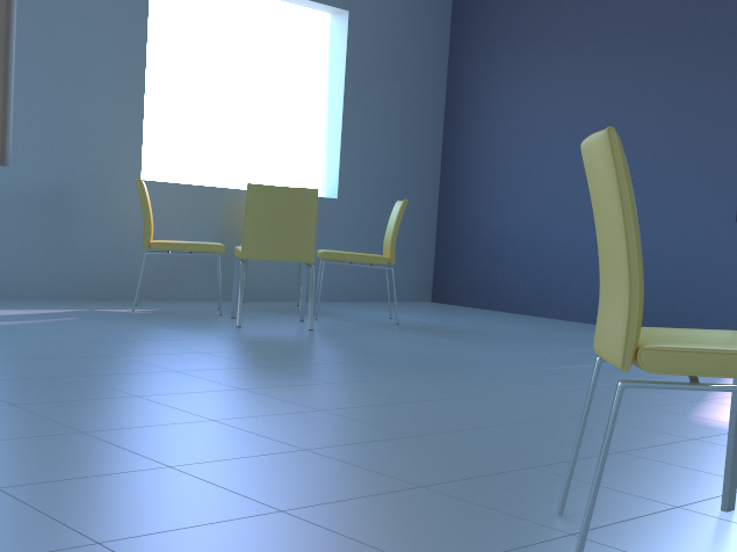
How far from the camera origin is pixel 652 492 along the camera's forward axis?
2.15 m

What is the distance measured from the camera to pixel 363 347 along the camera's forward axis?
4.54 m

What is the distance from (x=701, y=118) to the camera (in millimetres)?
6103

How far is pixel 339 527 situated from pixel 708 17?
518 cm

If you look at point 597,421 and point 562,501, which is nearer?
point 562,501

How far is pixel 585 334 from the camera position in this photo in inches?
232

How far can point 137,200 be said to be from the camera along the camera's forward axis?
20.2 feet

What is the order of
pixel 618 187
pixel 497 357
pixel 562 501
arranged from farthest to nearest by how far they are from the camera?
pixel 497 357, pixel 562 501, pixel 618 187

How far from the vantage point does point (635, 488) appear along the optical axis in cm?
218

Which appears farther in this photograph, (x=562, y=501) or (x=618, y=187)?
(x=562, y=501)

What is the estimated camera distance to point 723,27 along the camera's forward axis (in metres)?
6.01

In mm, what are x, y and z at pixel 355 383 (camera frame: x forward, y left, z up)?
(3467, 42, -362)

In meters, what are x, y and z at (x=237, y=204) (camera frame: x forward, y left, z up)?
(6.61, 0.82, 0.45)

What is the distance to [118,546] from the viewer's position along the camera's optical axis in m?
1.62

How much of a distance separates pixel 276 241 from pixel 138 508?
330 centimetres

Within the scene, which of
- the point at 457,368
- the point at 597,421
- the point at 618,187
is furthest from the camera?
the point at 457,368

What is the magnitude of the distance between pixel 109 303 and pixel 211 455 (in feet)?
12.5

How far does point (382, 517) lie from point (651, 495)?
634 mm

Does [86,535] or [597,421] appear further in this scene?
[597,421]

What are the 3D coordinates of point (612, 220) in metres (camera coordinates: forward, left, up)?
(1.59, -0.38, 0.09)

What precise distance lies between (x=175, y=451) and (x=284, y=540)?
2.22ft

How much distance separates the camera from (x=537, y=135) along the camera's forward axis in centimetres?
706

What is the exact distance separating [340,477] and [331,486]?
0.27 feet
